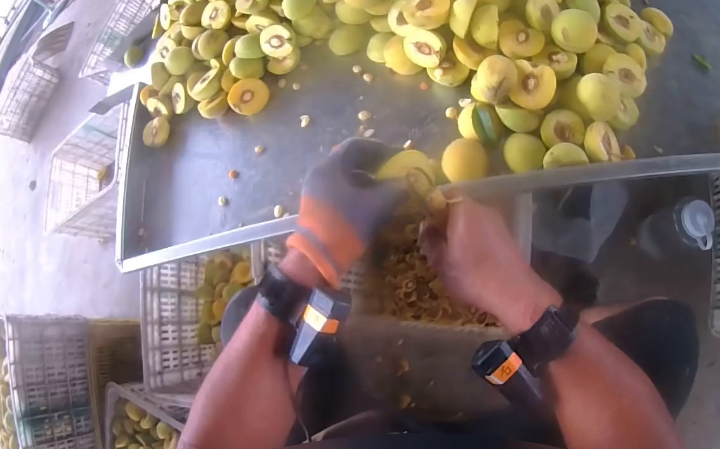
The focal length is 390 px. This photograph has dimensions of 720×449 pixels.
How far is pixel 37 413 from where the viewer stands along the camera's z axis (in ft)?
2.01

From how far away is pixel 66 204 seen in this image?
116.4 cm

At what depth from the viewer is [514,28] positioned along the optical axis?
43.9 centimetres

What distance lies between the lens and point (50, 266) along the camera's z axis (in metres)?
1.37

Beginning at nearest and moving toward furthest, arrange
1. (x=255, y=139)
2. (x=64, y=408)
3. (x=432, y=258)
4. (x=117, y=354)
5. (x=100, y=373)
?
(x=432, y=258) < (x=255, y=139) < (x=64, y=408) < (x=100, y=373) < (x=117, y=354)

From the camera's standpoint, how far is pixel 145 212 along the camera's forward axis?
0.67m

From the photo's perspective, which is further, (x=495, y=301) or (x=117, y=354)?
(x=117, y=354)

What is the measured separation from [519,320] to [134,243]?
666 mm

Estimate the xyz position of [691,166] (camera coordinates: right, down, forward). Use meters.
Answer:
(0.424, -0.097, 0.365)

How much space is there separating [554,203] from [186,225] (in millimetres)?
751

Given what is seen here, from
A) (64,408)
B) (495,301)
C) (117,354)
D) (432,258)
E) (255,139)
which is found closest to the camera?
(495,301)

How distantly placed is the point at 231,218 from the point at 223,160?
10.6cm

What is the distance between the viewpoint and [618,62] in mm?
394

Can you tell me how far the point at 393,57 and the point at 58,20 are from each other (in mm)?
3999

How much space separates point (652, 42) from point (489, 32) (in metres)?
0.28

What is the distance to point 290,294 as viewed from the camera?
326 millimetres

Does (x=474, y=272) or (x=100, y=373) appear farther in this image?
(x=100, y=373)

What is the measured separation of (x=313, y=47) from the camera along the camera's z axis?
617mm

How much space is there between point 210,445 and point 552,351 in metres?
0.32

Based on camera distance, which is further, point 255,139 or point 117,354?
point 117,354

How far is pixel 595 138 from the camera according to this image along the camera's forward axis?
0.41 m

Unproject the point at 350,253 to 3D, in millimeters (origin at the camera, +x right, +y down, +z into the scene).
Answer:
(-8, 25, 338)

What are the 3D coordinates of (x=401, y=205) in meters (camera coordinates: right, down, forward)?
(0.039, -0.019, 0.373)
